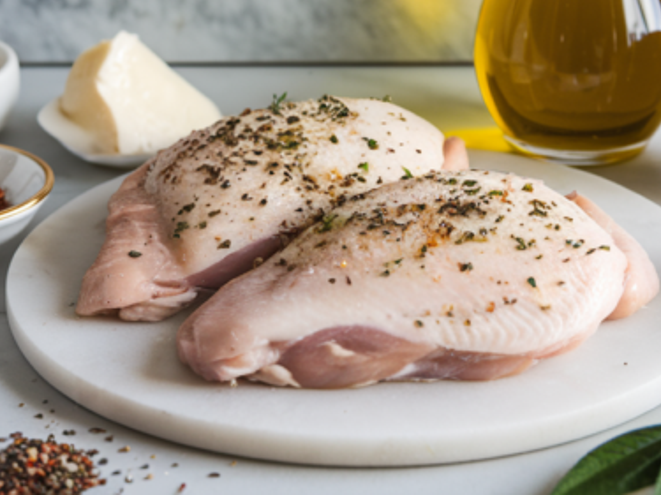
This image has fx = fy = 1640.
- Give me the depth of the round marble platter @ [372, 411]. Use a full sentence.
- The distance from the camera to the round marble platter @ [372, 411] is 0.570 meters.
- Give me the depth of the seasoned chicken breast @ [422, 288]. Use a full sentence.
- The distance from the camera to the seasoned chicken breast @ [422, 288] is 0.587 meters.
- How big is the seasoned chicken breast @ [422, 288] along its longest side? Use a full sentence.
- The length of the seasoned chicken breast @ [422, 288] is about 0.169 meters.
